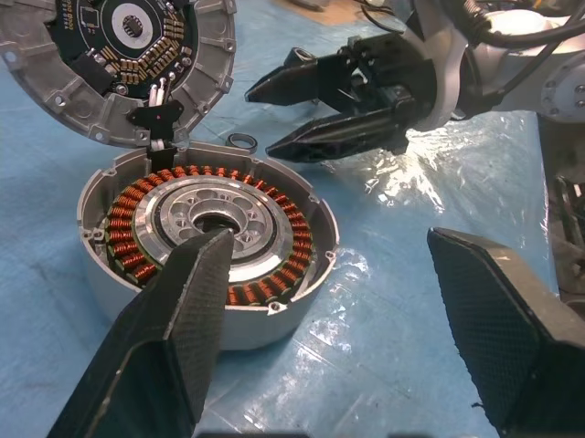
(1) Find the distance between the spot at (58, 224) and the camera.
Solution: 15.0 cm
(2) How far away from the viewer does the spot at (164, 126) sit?
Solution: 15.1 cm
(3) Which has more distance from the camera: the spot at (296, 203) or the spot at (127, 48)?
Solution: The spot at (296, 203)
(4) What's the depth of the spot at (346, 405) in this frame?
Solution: 13.2 cm
(5) What's the depth to the spot at (183, 57)?
Solution: 15.2 cm
(6) What's the straight distance from the spot at (183, 57) over to the spot at (296, 203)?
Solution: 8.0 cm
(7) Estimate the camera's range to the spot at (52, 318).
Solution: 12.0 cm
(8) How distant is the spot at (346, 405) from the spot at (164, 126)?
Solution: 13.2 cm
